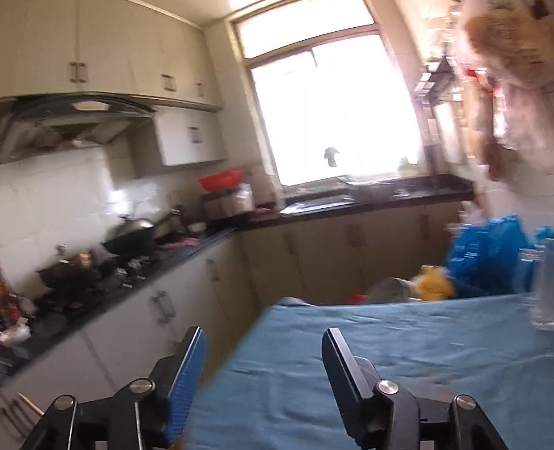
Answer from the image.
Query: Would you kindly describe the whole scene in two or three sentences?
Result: This is a slightly blurry view of a kitchen with pale cabinets, dark countertops and a bright window above the sink area. Pans sit on a stove beneath a range hood on the left, while a table with a blue covering fills the foreground and holds some bags and other items. Two black gripper fingers with blue inner pads reach in from the bottom of the picture.
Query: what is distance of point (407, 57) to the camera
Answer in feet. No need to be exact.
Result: 5ft.
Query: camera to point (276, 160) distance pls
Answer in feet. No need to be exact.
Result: 7ft.
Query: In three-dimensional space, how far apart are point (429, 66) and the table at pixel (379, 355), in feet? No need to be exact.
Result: 4ft.
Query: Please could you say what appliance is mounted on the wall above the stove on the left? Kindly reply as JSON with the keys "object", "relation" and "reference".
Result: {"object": "range hood", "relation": "above", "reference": "stove"}
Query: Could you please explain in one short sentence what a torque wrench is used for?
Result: A torque wrench is used to tighten bolts or nuts to a specific torque.
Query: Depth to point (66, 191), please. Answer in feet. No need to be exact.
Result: 4ft.
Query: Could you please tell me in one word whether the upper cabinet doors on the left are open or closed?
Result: Closed
